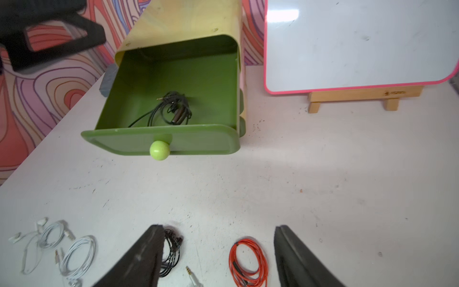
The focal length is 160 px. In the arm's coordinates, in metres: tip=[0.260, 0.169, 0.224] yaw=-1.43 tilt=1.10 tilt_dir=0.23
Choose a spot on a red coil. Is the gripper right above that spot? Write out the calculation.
Red coil: pixel (248, 261)
Where the gripper would land: (244, 257)
Offset right in the image ≈ 0.007 m
Offset up in the image ≈ -0.005 m
Image right, in the arm's axes = (cos(yaw), sin(yaw)) = (cos(-1.43), sin(-1.43)) = (0.140, -0.990)
Image up, in the arm's axes = (-sin(yaw), cos(yaw)) = (0.990, 0.140)
Move = offset right × image right + offset up × image up = 0.007 × (0.140, -0.990) + (-0.005) × (0.990, 0.140) = (-0.004, -0.008) m
Goal = tip + move = (0.260, 0.169) + (-0.004, -0.008) = (0.256, 0.161) m
Length of the move = √((-0.004)² + (-0.008)²) = 0.009 m
Lined up (within 0.02 m)? 0.009 < 0.02, so yes
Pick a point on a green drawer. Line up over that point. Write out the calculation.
Green drawer: pixel (198, 145)
Where the gripper would land: (244, 257)
Offset right in the image ≈ -0.039 m
Offset up in the image ≈ 0.101 m
Image right, in the arm's axes = (cos(yaw), sin(yaw)) = (cos(-1.43), sin(-1.43)) = (0.140, -0.990)
Image up, in the arm's axes = (-sin(yaw), cos(yaw)) = (0.990, 0.140)
Move = offset right × image right + offset up × image up = -0.039 × (0.140, -0.990) + 0.101 × (0.990, 0.140) = (0.095, 0.053) m
Goal = tip + move = (0.260, 0.169) + (0.095, 0.053) = (0.355, 0.222) m
Length of the move = √(0.095² + 0.053²) = 0.109 m
Lined up to begin with (within 0.02 m)? 0.109 ≥ 0.02, so no
